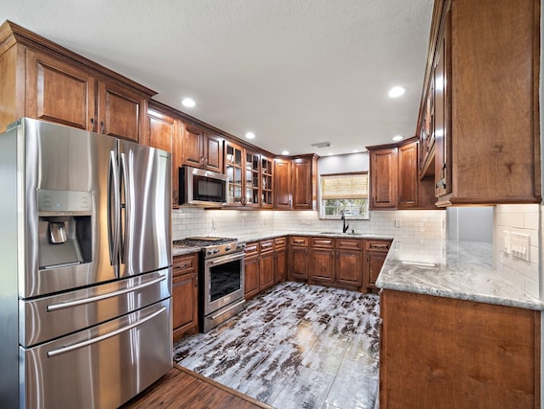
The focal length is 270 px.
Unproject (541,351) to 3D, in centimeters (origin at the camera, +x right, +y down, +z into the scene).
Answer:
(111, 61, 115)

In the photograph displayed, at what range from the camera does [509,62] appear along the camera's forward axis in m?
1.16

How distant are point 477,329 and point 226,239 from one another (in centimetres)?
263

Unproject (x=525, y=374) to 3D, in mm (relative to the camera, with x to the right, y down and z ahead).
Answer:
(1071, 717, 1178)

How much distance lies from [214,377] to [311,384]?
75 centimetres

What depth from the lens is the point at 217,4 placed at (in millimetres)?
1426

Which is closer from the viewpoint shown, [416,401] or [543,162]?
[543,162]

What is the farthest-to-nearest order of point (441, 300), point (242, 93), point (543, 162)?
point (242, 93), point (441, 300), point (543, 162)

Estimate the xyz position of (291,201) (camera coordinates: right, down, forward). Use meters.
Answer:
(0.36, -0.06, 5.24)

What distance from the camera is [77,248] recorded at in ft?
5.21

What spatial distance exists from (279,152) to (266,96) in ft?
8.22

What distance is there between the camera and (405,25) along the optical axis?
162 cm

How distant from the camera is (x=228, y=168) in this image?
392 centimetres

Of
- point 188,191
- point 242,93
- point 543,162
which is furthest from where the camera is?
point 188,191

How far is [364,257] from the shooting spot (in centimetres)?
439

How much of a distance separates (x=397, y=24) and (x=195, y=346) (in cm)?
300

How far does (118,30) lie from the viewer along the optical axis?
1612mm

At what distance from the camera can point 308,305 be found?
3768 mm

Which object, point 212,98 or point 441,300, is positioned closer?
point 441,300

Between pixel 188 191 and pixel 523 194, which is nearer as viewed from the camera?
pixel 523 194

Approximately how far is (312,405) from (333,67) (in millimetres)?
2402

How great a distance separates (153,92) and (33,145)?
4.14ft

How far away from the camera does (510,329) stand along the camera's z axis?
1.20m
